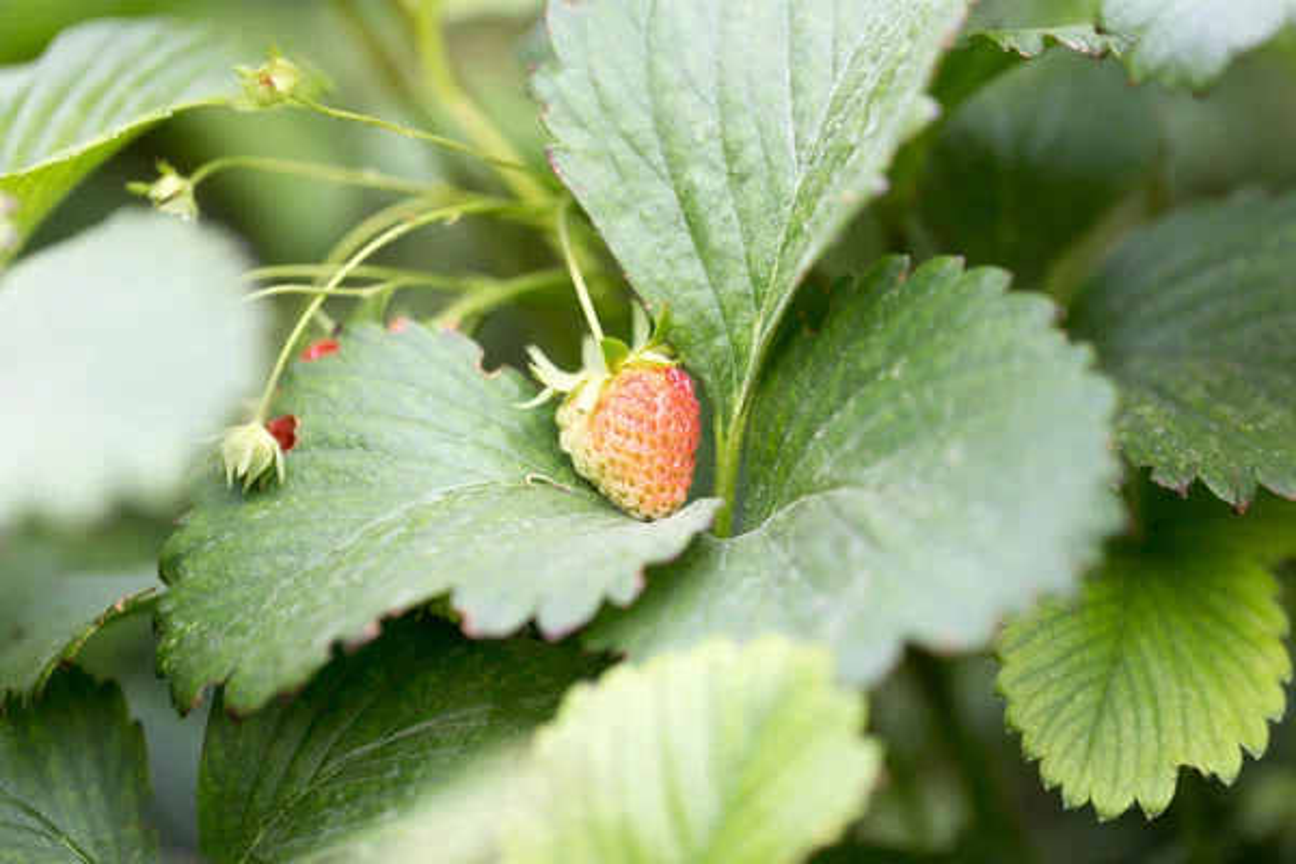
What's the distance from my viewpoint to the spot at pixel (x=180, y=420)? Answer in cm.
21.3
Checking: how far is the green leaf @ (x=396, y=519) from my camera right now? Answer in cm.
26.2
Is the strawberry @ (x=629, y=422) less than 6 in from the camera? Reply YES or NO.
NO
